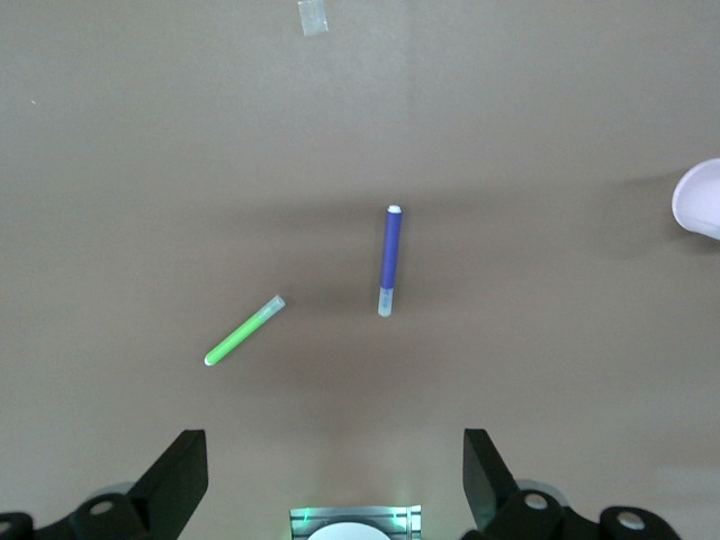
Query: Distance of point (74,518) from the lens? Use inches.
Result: 4.0 in
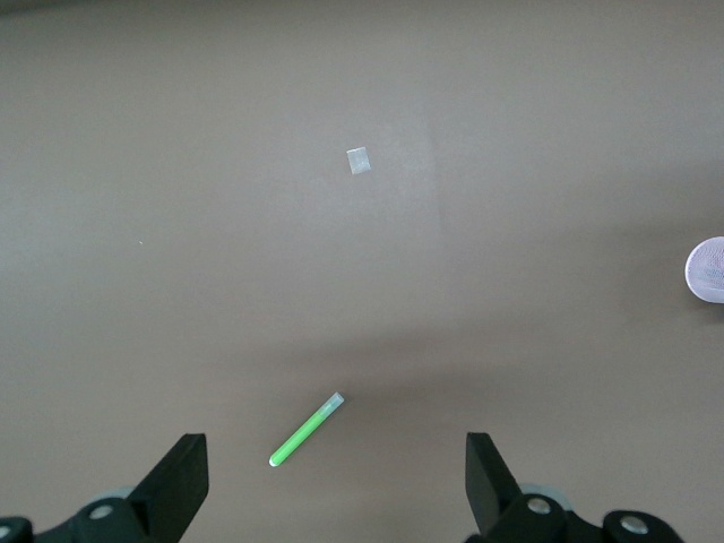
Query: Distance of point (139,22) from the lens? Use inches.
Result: 21.4 in
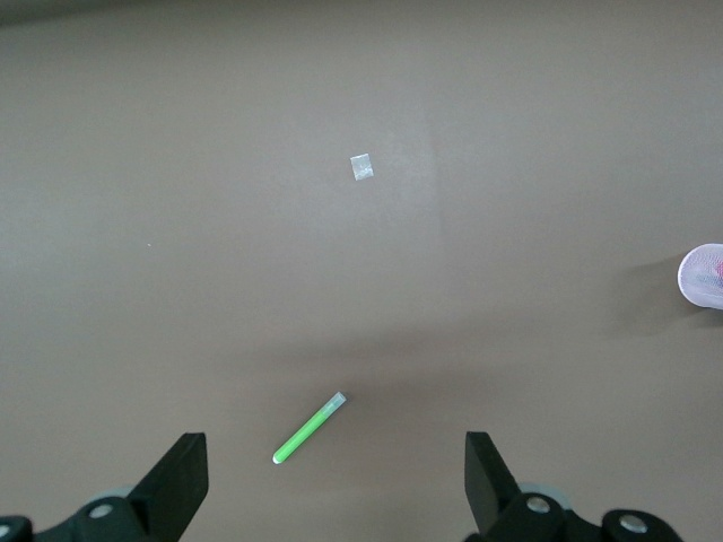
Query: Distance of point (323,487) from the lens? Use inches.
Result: 23.7 in
